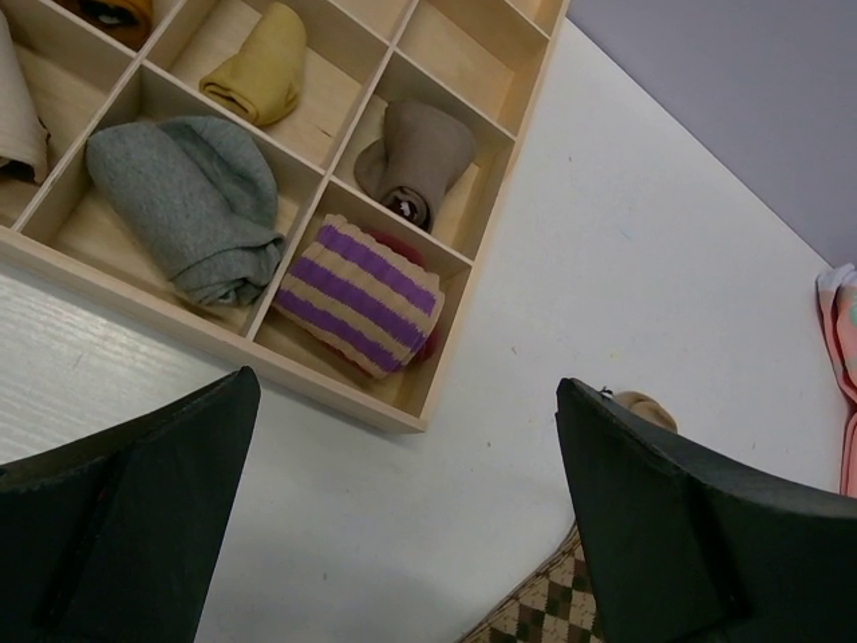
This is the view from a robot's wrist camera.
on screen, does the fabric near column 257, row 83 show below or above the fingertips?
Above
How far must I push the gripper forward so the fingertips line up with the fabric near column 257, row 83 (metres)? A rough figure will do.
0.22 m
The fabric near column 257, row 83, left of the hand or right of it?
Left
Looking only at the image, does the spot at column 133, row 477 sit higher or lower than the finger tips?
Lower
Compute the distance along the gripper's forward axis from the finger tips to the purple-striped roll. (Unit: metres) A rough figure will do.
0.11 m
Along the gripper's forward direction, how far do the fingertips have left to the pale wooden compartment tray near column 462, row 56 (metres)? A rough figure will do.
0.36 m
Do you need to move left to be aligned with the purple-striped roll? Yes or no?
Yes
